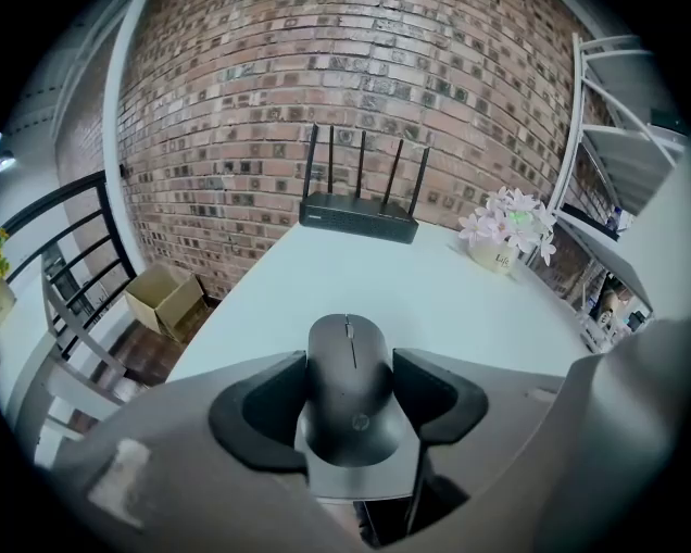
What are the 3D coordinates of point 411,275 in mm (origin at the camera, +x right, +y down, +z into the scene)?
(102, -1, 243)

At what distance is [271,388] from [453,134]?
2.284 feet

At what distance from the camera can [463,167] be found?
41.4cm

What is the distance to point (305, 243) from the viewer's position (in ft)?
0.883

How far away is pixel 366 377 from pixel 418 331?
0.088 meters

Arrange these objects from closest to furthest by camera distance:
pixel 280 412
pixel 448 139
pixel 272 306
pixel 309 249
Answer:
pixel 280 412, pixel 272 306, pixel 309 249, pixel 448 139

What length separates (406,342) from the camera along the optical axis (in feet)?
0.488

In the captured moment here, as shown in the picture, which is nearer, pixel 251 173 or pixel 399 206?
pixel 399 206

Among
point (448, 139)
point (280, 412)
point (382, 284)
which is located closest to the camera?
point (280, 412)

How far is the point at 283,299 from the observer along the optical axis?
6.62 inches

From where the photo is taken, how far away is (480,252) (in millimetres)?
324

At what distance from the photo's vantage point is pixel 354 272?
0.745 feet

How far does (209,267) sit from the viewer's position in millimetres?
778

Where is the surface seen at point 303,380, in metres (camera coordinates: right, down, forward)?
(-0.029, 0.073, 0.103)

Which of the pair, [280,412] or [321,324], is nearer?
[280,412]

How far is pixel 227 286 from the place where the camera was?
2.775ft

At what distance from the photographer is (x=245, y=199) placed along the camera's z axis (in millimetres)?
549

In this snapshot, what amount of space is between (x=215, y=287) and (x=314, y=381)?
1091 millimetres

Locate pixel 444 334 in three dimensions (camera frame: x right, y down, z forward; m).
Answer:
(0.110, 0.065, 0.162)

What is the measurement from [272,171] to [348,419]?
2.164 ft

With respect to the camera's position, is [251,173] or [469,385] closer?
[469,385]

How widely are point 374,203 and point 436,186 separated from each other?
0.878ft

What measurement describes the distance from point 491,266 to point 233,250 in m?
0.971
